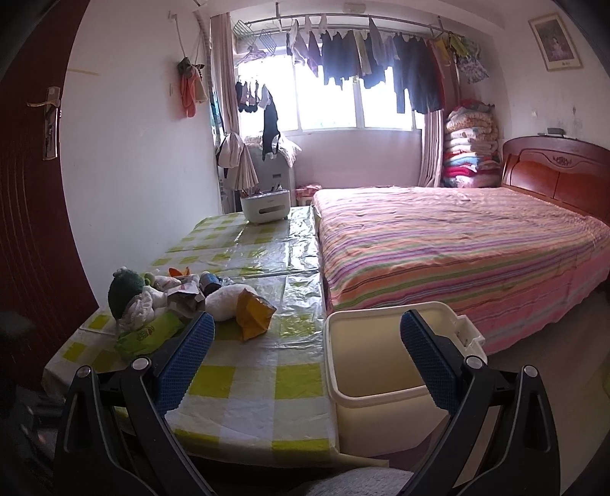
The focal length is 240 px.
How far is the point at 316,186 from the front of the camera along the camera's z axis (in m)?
2.57

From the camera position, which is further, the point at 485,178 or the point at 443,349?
the point at 485,178

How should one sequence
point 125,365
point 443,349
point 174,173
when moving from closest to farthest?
point 443,349
point 125,365
point 174,173

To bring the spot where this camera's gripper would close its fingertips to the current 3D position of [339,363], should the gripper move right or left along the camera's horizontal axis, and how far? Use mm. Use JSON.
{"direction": "right", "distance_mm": 52}

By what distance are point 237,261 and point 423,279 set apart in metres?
0.47

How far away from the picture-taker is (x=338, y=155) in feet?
8.88

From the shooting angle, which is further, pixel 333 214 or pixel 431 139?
pixel 431 139

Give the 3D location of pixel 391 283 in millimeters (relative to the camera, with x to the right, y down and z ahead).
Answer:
(180, 68, 474)

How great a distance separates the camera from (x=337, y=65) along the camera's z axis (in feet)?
6.11

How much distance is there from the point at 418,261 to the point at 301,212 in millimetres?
682

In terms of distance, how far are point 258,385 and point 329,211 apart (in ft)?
3.01

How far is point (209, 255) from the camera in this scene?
675 millimetres

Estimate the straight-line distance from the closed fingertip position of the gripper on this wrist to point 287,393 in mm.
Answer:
168

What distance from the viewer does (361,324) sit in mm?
356

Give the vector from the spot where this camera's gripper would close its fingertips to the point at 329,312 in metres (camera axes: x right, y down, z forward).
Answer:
(0.044, 0.090, 0.344)

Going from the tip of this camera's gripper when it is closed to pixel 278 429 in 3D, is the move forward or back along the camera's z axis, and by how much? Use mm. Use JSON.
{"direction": "forward", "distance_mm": 60}

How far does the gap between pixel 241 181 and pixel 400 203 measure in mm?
1385

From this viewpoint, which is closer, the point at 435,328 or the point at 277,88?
the point at 435,328

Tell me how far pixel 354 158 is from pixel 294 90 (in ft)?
3.77

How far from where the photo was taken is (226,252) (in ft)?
2.25

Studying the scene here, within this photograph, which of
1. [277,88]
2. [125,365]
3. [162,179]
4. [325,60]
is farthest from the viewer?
[277,88]

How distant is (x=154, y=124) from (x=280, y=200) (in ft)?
2.60

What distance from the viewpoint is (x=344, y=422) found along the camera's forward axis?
0.706 feet

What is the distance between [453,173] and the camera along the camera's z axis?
2249 mm

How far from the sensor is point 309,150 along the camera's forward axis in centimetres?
266.9

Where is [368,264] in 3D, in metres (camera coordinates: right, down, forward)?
(0.138, 0.030, 0.518)

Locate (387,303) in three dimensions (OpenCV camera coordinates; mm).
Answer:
(171, 112, 472)
